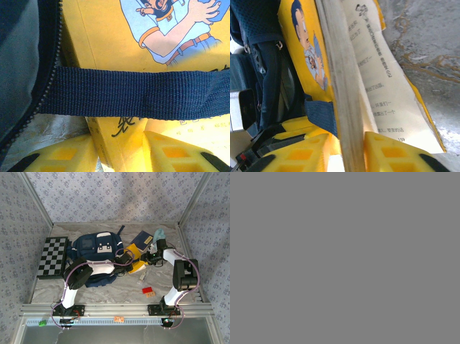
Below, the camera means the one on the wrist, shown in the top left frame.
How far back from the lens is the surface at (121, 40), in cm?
7.7cm.
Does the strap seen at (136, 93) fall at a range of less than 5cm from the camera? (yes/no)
No.
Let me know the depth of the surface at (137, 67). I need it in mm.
84mm.
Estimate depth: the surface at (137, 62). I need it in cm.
8.3cm.
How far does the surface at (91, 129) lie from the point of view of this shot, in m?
0.081m.
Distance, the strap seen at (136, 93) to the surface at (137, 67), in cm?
1.8cm.
